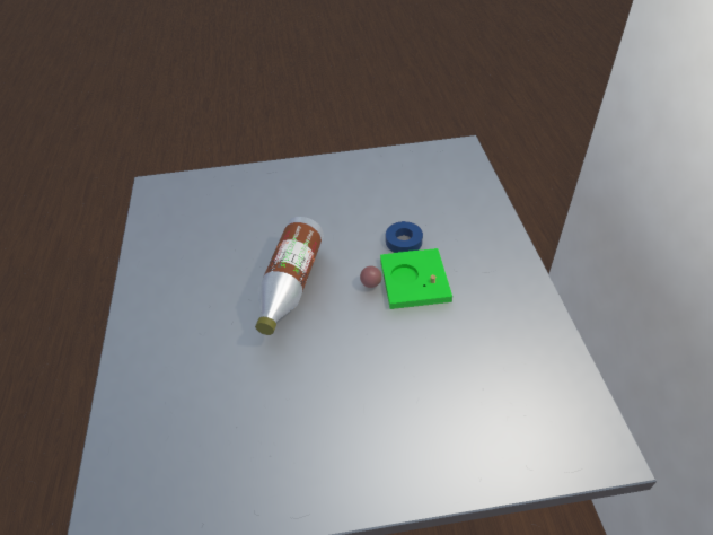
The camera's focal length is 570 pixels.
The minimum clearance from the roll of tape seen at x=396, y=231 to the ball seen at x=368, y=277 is 7 centimetres.
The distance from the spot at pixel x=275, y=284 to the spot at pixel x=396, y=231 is 26 centimetres.
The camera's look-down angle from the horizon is 47°.
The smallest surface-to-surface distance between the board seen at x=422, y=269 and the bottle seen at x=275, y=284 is 11 centimetres.
